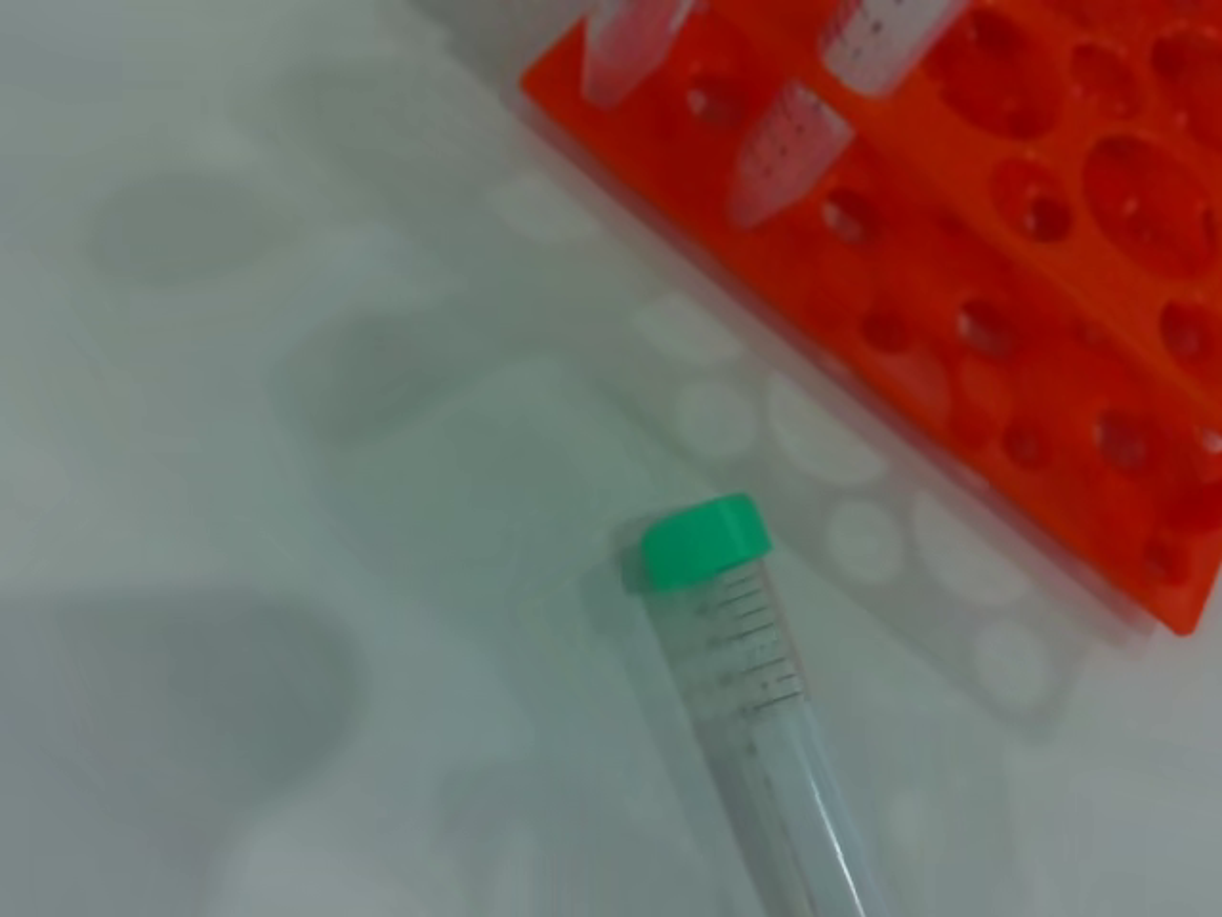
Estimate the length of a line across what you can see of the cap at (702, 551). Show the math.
Physical size ≈ 1.2 cm
Edges: (684, 509), (713, 576)
Apparent size = sqrt((713 - 684)^2 + (576 - 509)^2) = 73 px
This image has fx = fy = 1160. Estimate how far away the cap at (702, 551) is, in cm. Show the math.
Distance = focal length * physical size / apparent size = 1160 * 1.2 / 73 = 19.1 cm
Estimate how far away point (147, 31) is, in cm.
20.4
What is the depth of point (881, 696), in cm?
20.9
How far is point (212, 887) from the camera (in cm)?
16.3
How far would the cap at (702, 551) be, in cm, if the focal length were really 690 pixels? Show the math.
Distance = focal length * physical size / apparent size = 690 * 1.2 / 73 = 11.3 cm
